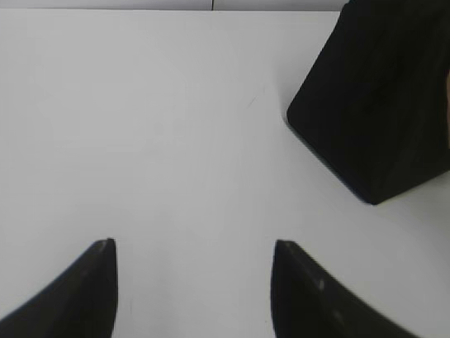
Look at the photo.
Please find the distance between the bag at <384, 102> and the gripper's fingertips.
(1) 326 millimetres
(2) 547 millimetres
1
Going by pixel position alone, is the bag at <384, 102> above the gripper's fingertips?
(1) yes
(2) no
1
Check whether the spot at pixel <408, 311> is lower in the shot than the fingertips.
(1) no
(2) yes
2
